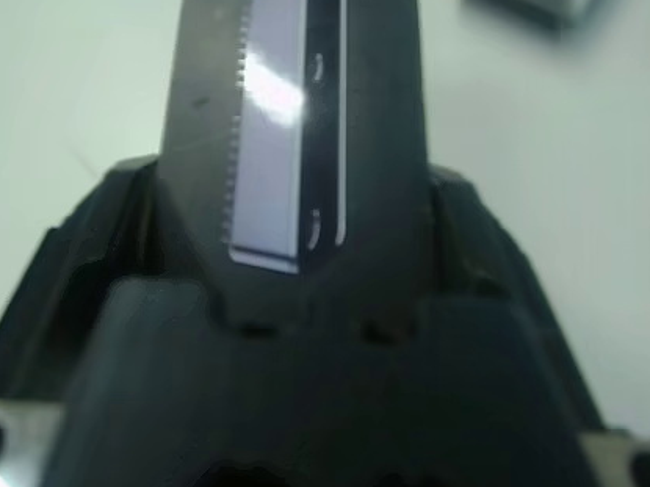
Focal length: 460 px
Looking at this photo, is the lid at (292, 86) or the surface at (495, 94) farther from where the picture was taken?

surface at (495, 94)

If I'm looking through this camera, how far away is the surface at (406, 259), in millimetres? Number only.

92

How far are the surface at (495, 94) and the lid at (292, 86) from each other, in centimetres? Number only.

15.0

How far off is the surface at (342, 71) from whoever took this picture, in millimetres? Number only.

104

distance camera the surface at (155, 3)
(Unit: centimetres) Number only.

23.0

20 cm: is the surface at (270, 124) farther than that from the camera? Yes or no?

no

